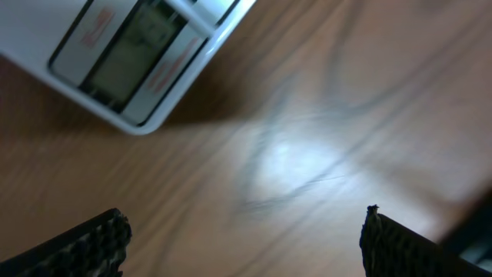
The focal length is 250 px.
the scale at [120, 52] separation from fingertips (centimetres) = 11.2
